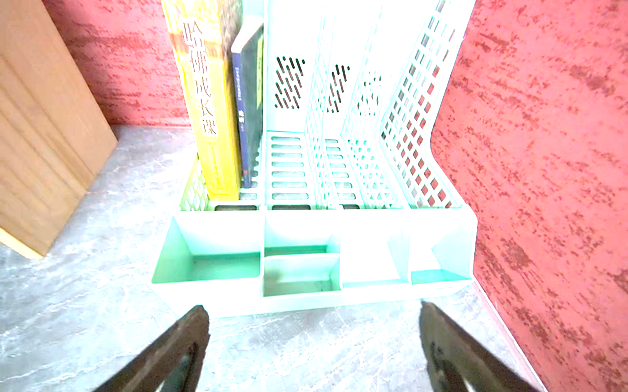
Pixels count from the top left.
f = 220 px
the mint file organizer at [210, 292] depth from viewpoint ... 18cm
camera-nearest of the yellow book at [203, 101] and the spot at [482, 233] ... the yellow book at [203, 101]
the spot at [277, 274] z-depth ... 24cm
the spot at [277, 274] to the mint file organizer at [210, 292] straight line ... 8cm
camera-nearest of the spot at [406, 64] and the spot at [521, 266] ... the spot at [521, 266]
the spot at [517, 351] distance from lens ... 30cm
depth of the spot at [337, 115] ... 44cm
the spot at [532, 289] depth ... 29cm
